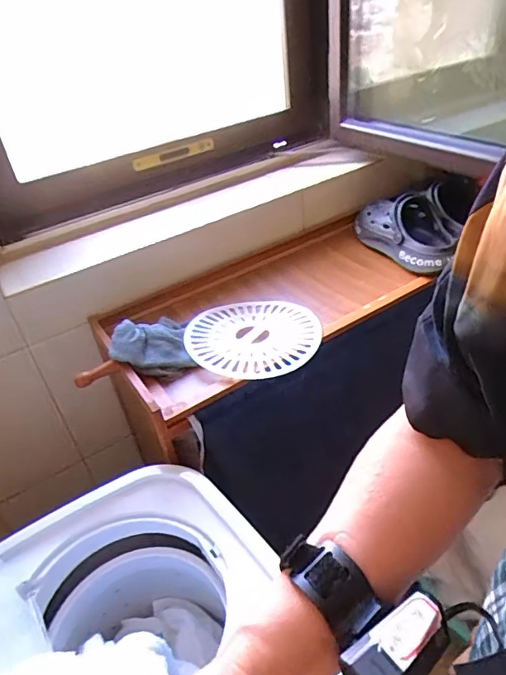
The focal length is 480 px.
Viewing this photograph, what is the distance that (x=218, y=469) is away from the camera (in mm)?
816

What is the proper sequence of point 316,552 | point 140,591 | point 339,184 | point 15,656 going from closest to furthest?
point 316,552, point 15,656, point 140,591, point 339,184

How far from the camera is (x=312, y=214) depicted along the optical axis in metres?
1.089

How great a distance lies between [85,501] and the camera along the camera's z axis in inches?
25.77

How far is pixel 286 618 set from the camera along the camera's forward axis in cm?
28.8

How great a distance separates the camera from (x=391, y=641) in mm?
268

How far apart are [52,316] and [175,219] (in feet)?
1.232

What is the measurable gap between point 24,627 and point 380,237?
0.863 meters

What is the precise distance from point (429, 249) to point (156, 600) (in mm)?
754

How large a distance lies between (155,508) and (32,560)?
0.159 meters

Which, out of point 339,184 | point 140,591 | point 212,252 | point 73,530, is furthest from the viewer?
point 339,184

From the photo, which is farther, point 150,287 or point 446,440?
point 150,287

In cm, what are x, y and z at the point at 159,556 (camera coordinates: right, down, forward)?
(-12.8, 30.2, 66.8)

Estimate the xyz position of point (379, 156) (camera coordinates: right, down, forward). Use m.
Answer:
(0.291, -0.417, 1.118)

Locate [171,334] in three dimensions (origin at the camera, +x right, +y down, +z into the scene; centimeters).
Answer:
(-13.2, -0.5, 78.7)

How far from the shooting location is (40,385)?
886 mm

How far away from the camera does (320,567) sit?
0.971 ft

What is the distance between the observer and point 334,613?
0.286 metres

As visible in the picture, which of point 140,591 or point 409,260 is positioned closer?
point 140,591

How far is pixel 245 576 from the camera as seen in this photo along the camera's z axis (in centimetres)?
57.5

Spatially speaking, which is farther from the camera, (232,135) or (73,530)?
(232,135)

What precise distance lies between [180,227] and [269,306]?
1.152 feet

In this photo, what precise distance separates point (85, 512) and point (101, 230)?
56.8 centimetres
